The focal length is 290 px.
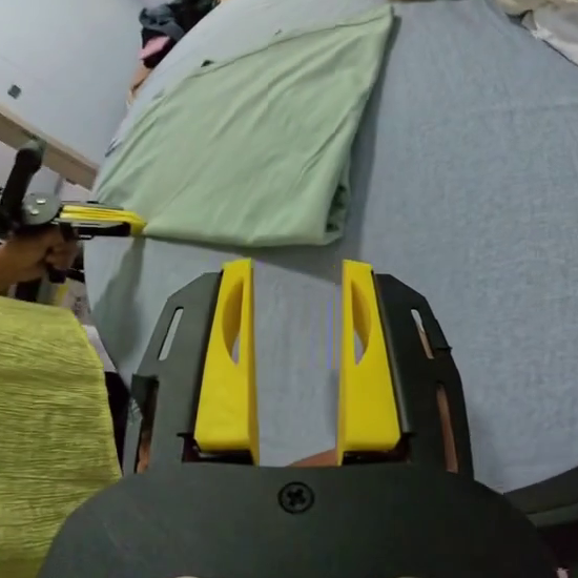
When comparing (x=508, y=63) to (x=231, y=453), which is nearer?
(x=231, y=453)

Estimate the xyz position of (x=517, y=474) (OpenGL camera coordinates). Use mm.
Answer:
(156, -131, -140)

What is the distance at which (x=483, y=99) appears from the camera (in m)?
0.22

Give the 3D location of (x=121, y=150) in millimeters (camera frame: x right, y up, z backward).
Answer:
(-446, 358, -651)

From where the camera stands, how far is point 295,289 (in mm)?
271

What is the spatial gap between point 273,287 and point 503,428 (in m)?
0.23

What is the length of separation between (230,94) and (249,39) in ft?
0.73

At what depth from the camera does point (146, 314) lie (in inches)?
15.11

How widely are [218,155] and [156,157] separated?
0.22 m

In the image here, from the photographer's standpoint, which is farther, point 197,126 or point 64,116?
point 64,116

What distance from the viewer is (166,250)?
15.62 inches

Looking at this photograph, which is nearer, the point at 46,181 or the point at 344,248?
the point at 344,248

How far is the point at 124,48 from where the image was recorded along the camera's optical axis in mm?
2350

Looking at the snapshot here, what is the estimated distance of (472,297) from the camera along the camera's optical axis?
0.19m

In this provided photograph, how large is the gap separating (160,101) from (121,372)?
0.63 metres

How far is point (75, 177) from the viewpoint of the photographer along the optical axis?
7.780 feet

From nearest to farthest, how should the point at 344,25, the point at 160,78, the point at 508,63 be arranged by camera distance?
the point at 508,63, the point at 344,25, the point at 160,78

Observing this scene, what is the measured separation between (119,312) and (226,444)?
0.45m

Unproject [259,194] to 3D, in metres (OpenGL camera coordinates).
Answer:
(-0.033, 0.102, -0.309)

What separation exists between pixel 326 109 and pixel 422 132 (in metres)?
0.11

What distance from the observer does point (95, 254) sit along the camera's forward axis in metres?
0.56

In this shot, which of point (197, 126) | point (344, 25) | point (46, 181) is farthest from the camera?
point (46, 181)

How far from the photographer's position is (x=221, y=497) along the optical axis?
0.153ft
